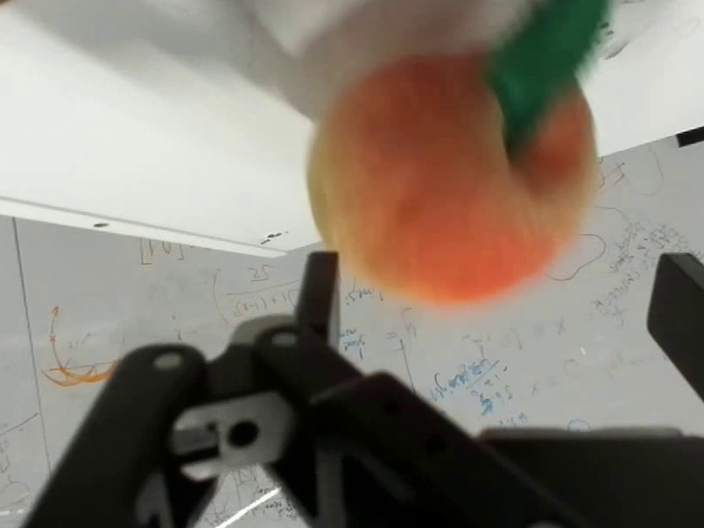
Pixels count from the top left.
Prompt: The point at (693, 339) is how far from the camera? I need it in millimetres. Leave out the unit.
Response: 143

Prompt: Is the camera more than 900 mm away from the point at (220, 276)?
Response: Yep

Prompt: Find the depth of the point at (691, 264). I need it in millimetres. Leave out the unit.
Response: 149

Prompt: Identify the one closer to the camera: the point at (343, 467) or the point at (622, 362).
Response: point at (343, 467)

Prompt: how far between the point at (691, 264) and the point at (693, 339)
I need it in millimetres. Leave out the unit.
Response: 18

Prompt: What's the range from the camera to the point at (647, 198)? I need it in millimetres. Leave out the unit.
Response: 875

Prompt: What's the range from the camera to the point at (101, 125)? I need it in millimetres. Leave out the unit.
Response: 200

